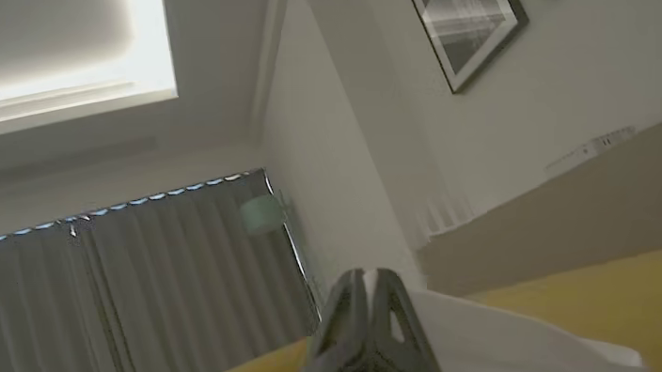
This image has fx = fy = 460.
- So how far away from us is the point at (338, 19) in this picture?
- 211 centimetres
- Which is nearer in depth, the point at (71, 342) or the point at (470, 68)?
- The point at (470, 68)
- the depth at the point at (109, 180)?
- 352 centimetres
- How far is the point at (287, 125) from me, looking through this camera?
- 291 centimetres
- Tell me whether the point at (501, 185) is closer to the camera than the point at (211, 54). Yes or no?
- Yes
- What is the true 3D distance from the point at (501, 185) to the point at (287, 125)?
- 160 centimetres
